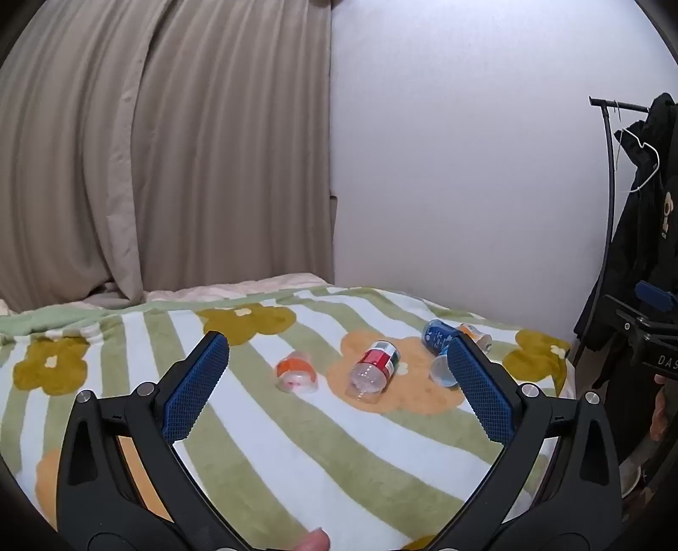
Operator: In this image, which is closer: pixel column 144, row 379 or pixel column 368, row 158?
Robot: pixel column 144, row 379
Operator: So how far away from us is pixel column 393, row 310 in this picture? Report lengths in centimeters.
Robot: 70.2 centimeters
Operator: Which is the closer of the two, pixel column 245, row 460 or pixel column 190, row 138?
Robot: pixel column 245, row 460
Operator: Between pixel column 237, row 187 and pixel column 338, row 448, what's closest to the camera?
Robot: pixel column 338, row 448
